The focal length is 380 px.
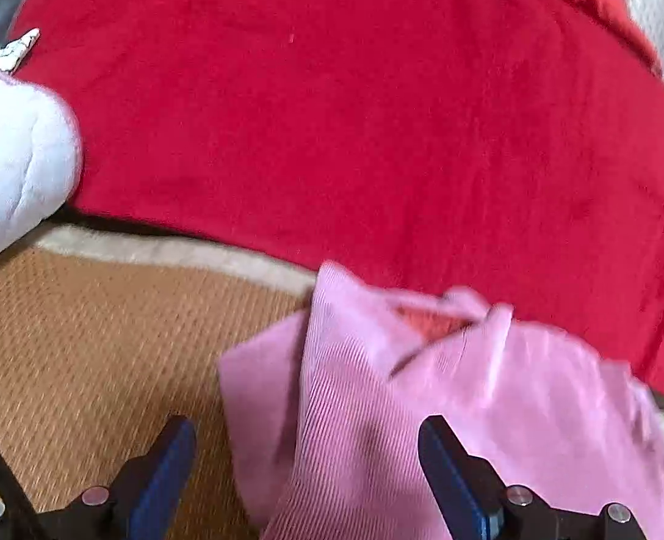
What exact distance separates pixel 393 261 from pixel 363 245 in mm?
34

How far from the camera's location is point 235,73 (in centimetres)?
33.6

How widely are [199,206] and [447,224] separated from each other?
0.247m

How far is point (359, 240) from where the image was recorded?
0.365 m

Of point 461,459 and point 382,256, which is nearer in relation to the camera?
point 461,459

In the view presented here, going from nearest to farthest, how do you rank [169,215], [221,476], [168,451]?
[168,451], [221,476], [169,215]

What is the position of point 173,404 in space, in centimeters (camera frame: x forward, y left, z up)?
(21.4, 10.1, -8.5)

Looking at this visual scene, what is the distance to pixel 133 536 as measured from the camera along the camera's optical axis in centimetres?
5.7

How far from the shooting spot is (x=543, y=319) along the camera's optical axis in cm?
39.1

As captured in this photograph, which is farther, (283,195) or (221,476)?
(283,195)

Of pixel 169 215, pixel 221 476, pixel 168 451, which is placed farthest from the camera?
pixel 169 215

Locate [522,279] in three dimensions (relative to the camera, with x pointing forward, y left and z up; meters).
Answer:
(0.385, -0.214, -0.005)

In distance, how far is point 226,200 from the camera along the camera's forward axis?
0.350 metres

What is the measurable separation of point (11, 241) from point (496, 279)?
51.3 cm

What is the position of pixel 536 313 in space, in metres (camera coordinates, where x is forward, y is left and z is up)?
(0.388, -0.239, -0.043)

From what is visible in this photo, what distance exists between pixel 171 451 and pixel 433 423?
7.9cm

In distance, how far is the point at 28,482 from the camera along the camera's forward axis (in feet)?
0.448

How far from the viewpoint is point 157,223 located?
348mm

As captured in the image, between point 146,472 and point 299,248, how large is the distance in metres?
0.294

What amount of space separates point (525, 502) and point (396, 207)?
12.52 inches

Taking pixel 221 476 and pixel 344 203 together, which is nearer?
pixel 221 476

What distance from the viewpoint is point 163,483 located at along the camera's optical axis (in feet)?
0.255

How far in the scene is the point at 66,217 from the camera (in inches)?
13.28
